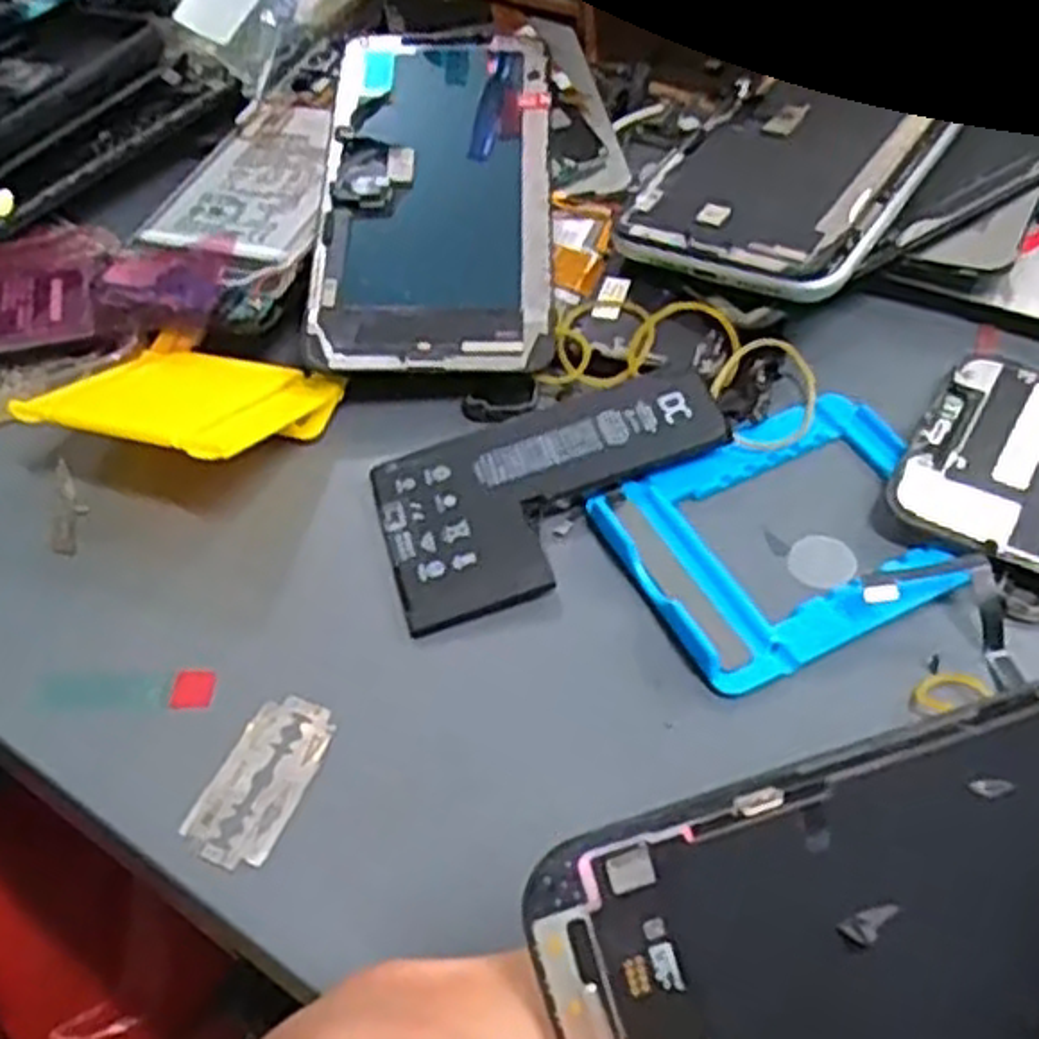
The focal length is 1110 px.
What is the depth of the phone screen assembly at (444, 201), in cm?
35.8
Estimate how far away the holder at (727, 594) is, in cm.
27.9
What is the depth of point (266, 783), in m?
0.251
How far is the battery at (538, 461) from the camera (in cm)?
29.6
